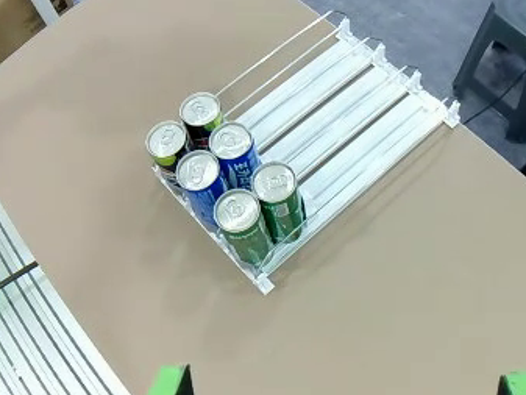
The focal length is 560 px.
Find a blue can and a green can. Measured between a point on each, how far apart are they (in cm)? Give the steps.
Blue can: pixel (199, 172), depth ~ 62.4 cm
Green can: pixel (275, 181), depth ~ 61.9 cm
Difference in the image plane ~ 8.9 cm
Depth difference = 62.4 - 61.9 = 0.5 cm
Total distance = sqrt(difference in the image plane**2 + depth difference**2) = sqrt(8.9**2 + 0.5**2) = 8.9 cm
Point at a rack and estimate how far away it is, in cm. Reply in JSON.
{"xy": [347, 114], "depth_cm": 80.8}
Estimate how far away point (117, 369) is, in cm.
68.1
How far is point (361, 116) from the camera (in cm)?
80.7
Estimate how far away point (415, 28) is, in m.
2.018
